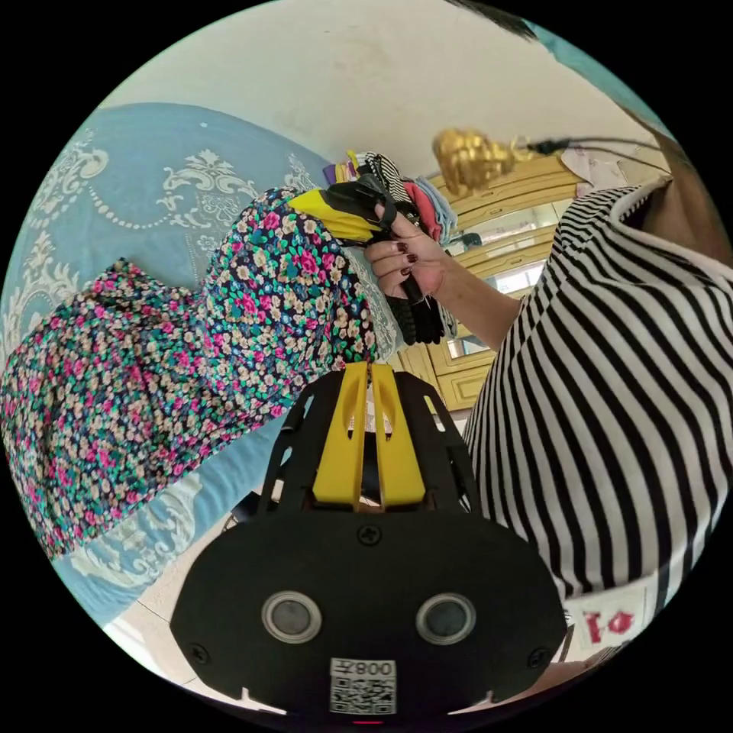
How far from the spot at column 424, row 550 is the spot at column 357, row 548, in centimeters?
~1.7 cm
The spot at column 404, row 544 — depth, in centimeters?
~4.4 cm
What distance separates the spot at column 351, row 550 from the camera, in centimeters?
~4.3 cm
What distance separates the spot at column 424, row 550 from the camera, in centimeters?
~4.2 cm
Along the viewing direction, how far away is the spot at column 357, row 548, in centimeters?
~4.4 cm
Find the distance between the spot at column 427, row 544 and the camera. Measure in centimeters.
~4.4 cm
